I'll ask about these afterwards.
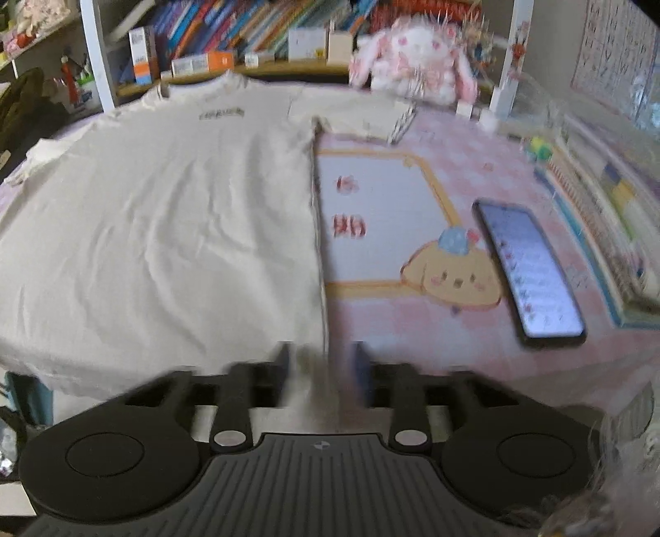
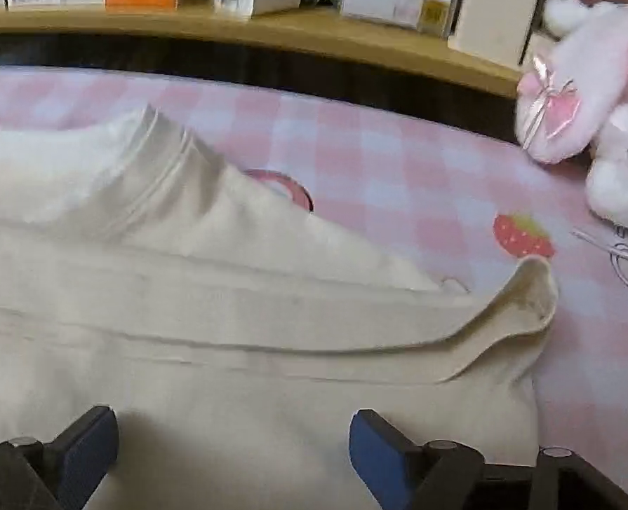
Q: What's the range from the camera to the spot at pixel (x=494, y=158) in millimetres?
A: 331 millimetres
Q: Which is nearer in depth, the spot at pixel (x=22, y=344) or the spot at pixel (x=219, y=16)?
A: the spot at pixel (x=22, y=344)
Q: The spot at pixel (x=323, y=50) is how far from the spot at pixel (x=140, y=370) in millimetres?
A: 269 millimetres
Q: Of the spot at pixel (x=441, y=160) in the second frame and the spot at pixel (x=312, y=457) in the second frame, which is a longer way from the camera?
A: the spot at pixel (x=441, y=160) in the second frame
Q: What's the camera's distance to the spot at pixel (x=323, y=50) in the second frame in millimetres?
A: 351 millimetres
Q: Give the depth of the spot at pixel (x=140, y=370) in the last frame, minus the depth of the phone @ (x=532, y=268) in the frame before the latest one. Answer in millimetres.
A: -57 millimetres
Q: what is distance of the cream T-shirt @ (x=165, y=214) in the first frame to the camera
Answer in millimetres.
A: 267 millimetres
